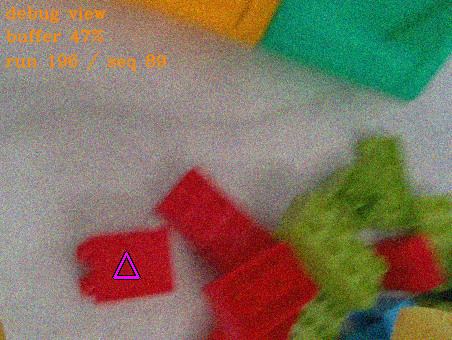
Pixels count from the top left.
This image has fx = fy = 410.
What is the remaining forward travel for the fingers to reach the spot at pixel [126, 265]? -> Approx. 0.090 m.
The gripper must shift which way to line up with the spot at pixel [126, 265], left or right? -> Left.
